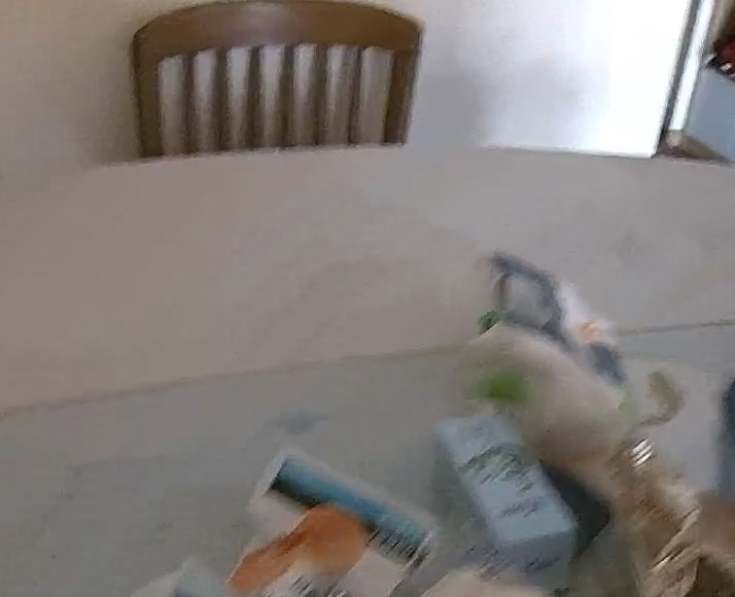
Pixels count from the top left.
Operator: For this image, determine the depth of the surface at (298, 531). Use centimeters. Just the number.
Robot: 28.3
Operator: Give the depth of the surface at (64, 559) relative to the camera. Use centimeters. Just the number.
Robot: 28.5
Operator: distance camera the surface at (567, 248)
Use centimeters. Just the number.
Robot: 54.2
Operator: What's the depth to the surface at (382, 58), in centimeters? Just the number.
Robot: 124.7
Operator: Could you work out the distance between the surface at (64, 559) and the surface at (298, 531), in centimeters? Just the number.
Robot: 10.0
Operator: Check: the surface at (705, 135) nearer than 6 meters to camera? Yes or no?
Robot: yes
